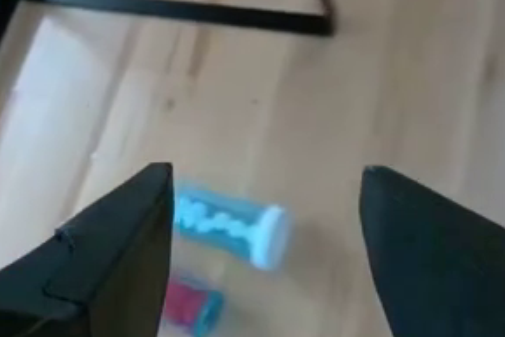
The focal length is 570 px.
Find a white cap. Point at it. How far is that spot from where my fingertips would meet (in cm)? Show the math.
Where the fingertips would meet: at (278, 192), depth: about 11.0 cm
White cap: at (269, 234), depth: about 22.5 cm
Forward = object depth - fingertip depth = 22.5 - 11.0 = 11.5 cm
Right of the fingertips: about 0.7 cm
Down from the fingertips: about 3.7 cm
Straight-line distance = sqrt(forward^2 + right^2 + down^2) = sqrt(11.5^2 + 0.7^2 + 3.7^2) = 12.1 cm
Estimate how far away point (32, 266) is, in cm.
6.5
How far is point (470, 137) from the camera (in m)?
0.24
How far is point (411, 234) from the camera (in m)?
0.08
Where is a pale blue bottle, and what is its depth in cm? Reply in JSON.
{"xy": [235, 226], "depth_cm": 23.4}
